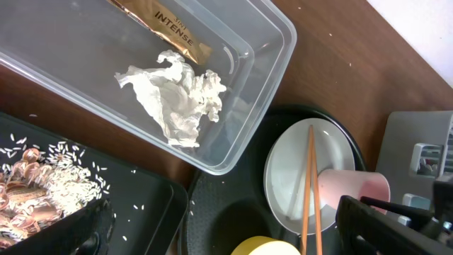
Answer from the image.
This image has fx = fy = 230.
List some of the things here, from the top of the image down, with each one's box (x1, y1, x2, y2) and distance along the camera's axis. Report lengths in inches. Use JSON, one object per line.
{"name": "clear plastic bin", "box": [0, 0, 297, 175], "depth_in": 10.0}
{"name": "gold snack wrapper", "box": [108, 0, 212, 64], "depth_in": 10.4}
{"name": "crumpled white tissue", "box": [115, 50, 226, 147], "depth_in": 10.5}
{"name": "black round tray", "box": [178, 105, 367, 255], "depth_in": 13.1}
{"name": "black rectangular tray", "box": [0, 113, 188, 255], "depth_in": 11.2}
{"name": "white plate", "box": [264, 118, 355, 234], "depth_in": 14.5}
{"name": "wooden chopstick", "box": [301, 125, 314, 255], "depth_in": 14.4}
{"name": "pink cup", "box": [319, 169, 390, 210], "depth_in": 14.1}

